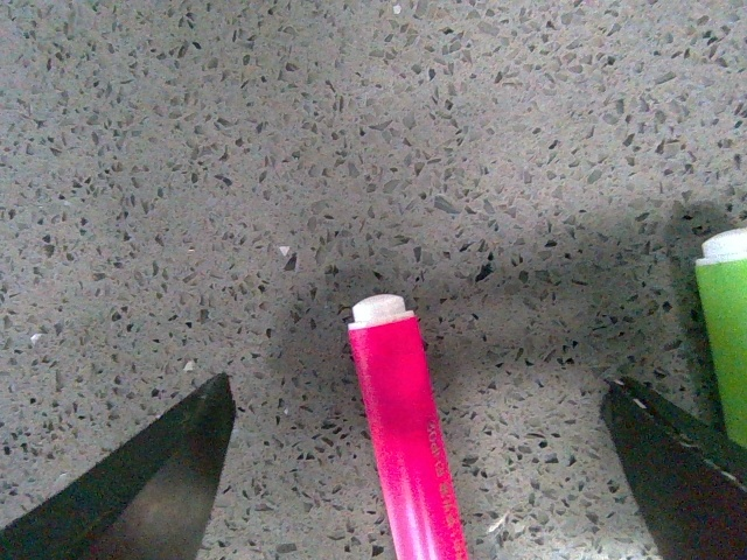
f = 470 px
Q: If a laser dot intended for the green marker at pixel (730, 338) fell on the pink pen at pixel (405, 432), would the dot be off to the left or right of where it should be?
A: Left.
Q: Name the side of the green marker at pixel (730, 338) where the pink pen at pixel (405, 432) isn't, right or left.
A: Right.
